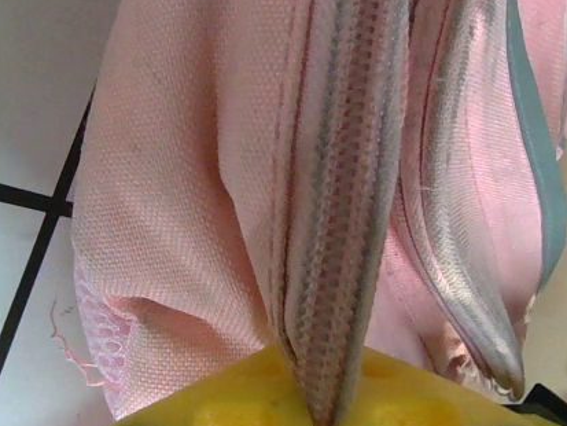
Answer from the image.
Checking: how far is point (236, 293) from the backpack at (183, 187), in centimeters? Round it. Somewhere around 2 cm.
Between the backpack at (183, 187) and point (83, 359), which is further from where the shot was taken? Point (83, 359) is more distant.
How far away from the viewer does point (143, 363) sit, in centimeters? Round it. Its depth is about 12 cm.
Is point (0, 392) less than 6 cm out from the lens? No.
